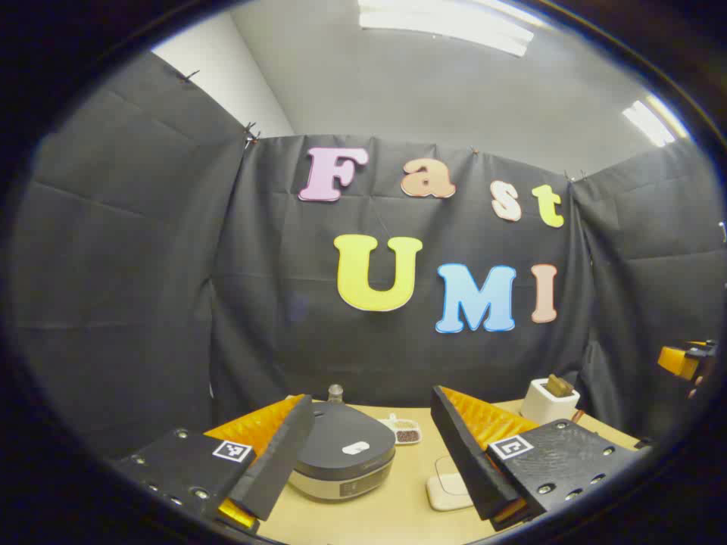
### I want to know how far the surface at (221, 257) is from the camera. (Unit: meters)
0.969 meters

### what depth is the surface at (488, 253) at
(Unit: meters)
0.991 meters

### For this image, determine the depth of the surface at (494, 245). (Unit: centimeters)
99.5 centimeters

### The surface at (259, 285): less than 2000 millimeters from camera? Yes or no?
Yes

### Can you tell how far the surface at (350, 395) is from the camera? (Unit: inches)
36.7 inches

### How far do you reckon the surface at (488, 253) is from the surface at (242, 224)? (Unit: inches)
44.6 inches

